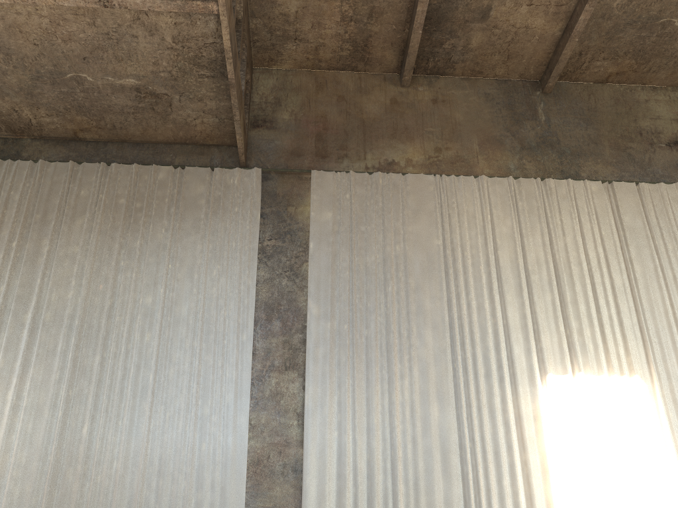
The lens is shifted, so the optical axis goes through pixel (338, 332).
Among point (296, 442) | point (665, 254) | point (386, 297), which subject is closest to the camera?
point (296, 442)

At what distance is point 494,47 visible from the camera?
40.5 feet

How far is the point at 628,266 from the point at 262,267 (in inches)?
273

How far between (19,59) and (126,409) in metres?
6.23

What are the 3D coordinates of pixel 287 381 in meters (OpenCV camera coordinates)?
(-0.88, 0.84, 9.94)

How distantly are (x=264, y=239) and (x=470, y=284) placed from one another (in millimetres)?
3950

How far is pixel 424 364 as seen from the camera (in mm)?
10043

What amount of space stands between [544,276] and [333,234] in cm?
405

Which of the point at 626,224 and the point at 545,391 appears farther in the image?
the point at 626,224

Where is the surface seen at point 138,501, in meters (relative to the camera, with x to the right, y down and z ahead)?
(-3.03, 2.55, 8.77)

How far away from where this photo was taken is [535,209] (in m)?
11.6

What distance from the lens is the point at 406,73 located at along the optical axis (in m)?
12.5

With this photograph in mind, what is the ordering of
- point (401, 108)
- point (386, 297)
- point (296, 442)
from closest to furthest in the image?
1. point (296, 442)
2. point (386, 297)
3. point (401, 108)

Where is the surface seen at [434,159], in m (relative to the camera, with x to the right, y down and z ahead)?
(1.99, -3.61, 12.08)

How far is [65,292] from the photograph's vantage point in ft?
33.3

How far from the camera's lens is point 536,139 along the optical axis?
12481 mm

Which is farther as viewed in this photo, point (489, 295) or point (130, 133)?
point (130, 133)

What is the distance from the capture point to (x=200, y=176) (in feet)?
37.2

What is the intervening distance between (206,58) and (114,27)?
4.85 feet

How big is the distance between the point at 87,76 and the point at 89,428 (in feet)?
20.1

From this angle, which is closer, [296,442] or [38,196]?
[296,442]

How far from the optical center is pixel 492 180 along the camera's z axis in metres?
11.8

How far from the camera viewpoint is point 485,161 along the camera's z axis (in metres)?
12.1
